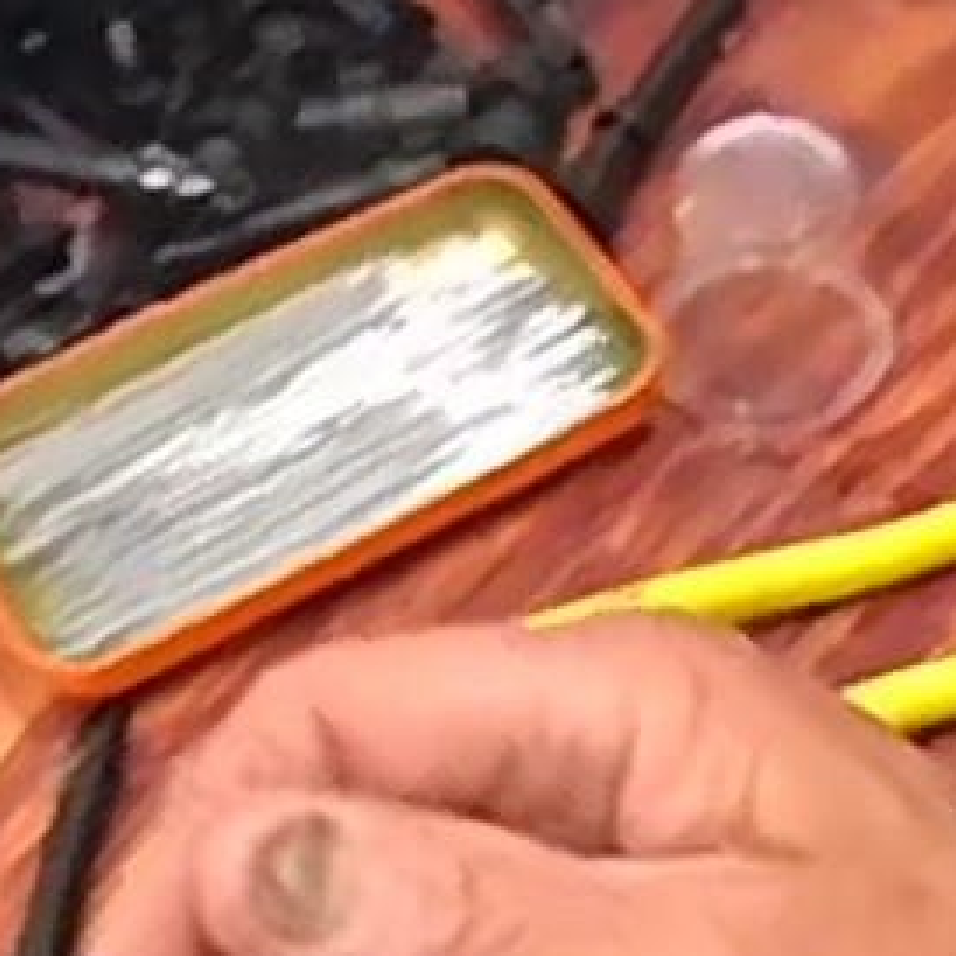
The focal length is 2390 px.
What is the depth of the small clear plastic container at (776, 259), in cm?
49.8
